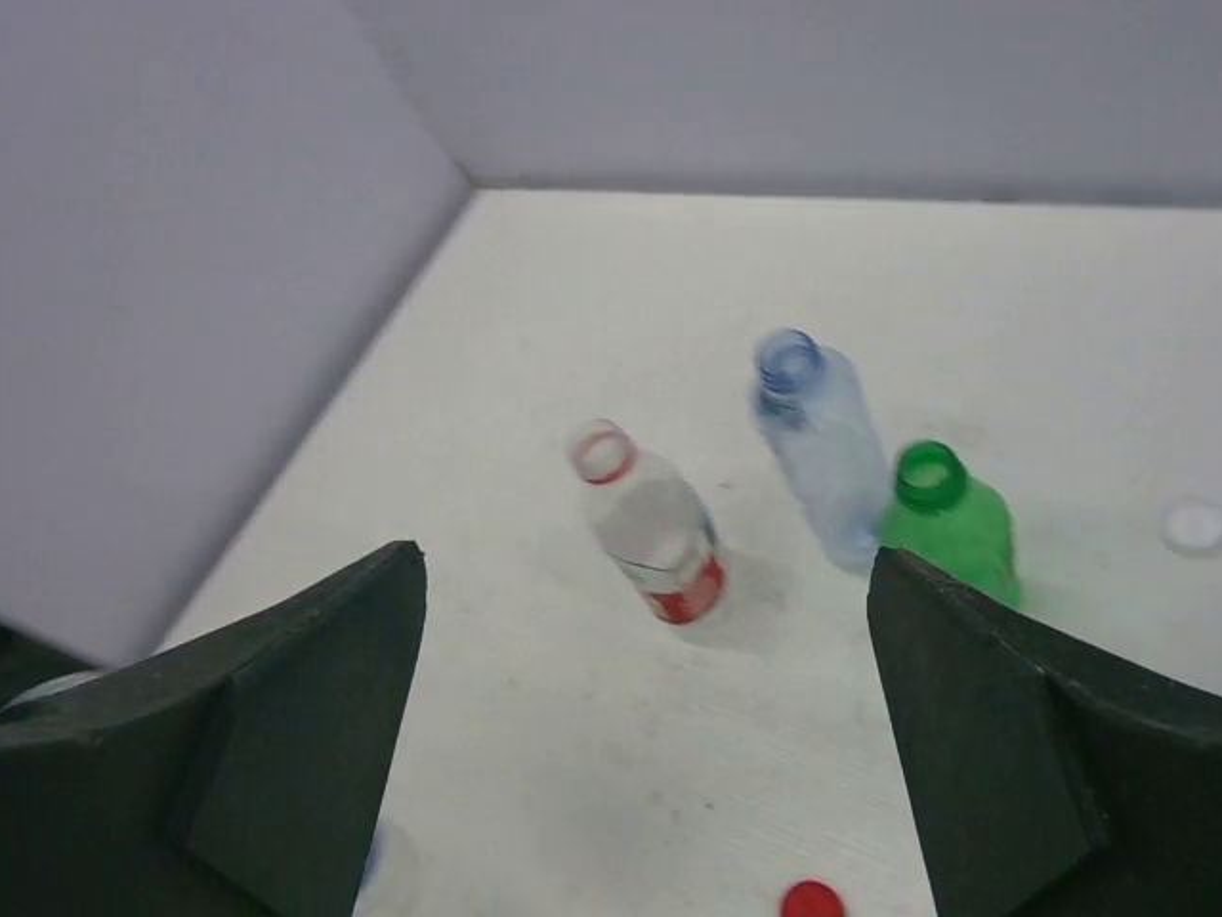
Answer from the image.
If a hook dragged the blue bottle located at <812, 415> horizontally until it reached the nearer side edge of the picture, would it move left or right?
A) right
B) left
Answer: A)
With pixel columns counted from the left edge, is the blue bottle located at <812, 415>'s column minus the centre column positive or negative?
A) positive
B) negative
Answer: A)
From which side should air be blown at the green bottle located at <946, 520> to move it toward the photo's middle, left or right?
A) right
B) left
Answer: A)
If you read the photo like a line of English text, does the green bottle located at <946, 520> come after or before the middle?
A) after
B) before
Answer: A)
